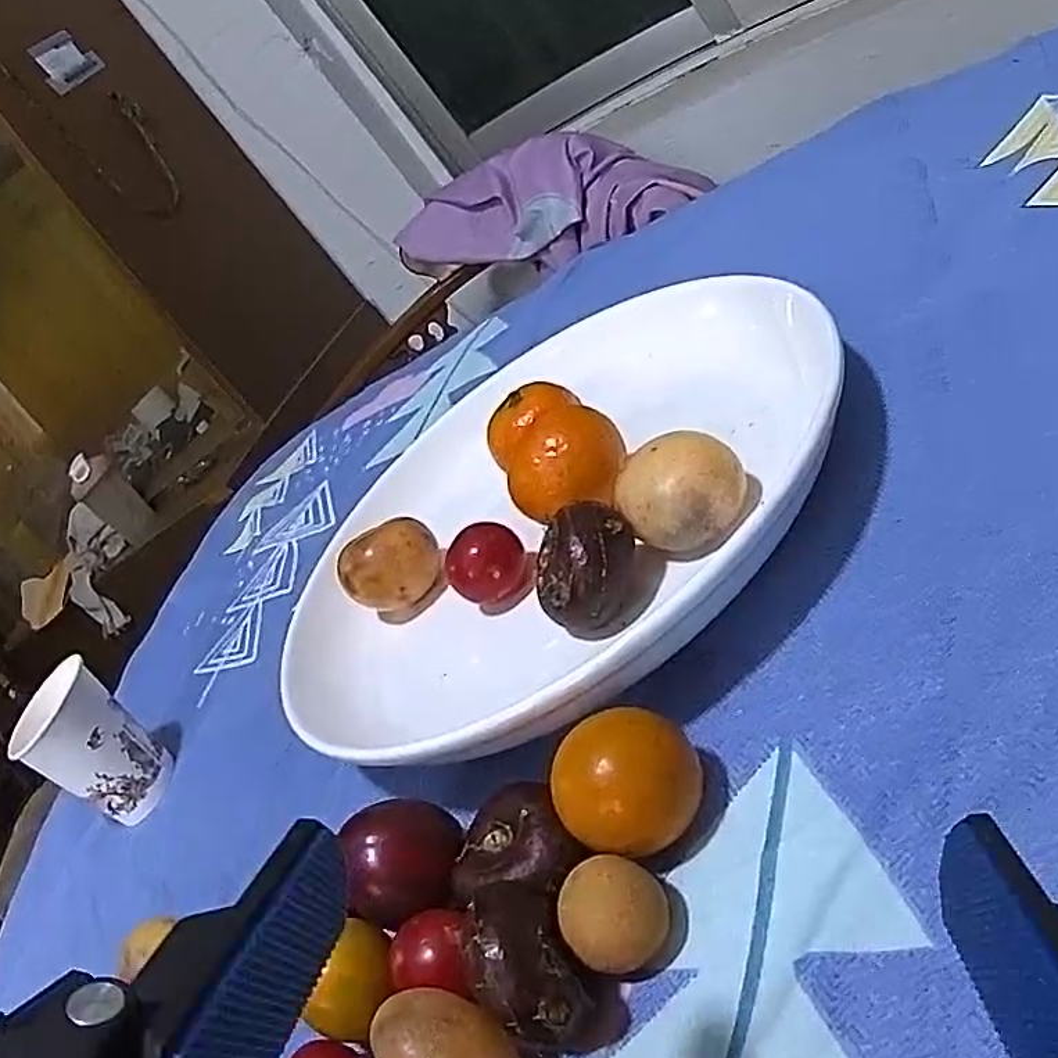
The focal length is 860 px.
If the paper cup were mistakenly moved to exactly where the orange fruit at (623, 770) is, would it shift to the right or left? right
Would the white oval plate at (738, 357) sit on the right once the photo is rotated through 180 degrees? no
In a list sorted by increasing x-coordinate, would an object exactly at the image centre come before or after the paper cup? after
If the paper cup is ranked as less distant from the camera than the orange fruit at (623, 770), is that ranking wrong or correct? wrong
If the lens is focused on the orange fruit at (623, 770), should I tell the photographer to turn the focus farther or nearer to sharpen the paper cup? farther
